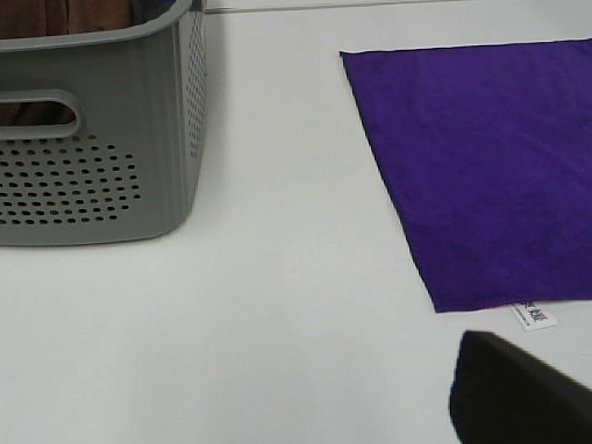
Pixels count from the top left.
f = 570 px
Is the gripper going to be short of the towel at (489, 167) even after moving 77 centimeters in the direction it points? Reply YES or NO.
NO
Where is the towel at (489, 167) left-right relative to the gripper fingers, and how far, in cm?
Roughly 23.4 centimeters to the right.
